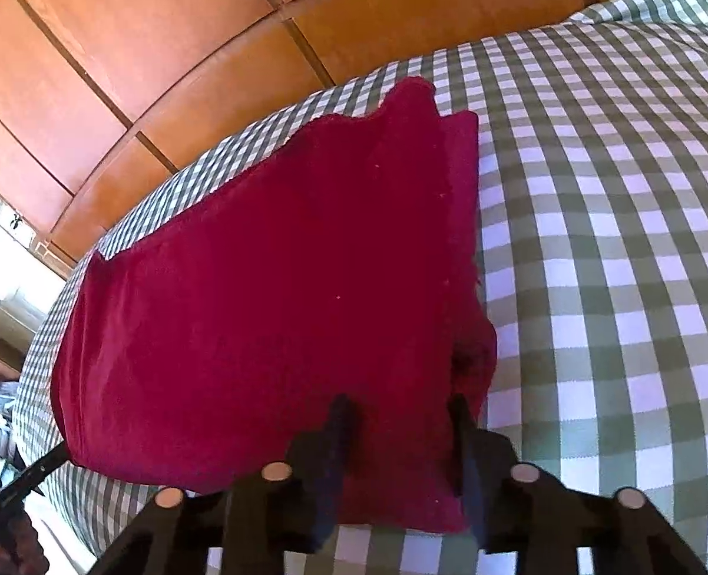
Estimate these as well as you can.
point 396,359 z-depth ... 5.0 inches.
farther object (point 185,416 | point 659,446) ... Point 185,416.
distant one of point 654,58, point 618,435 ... Point 654,58.
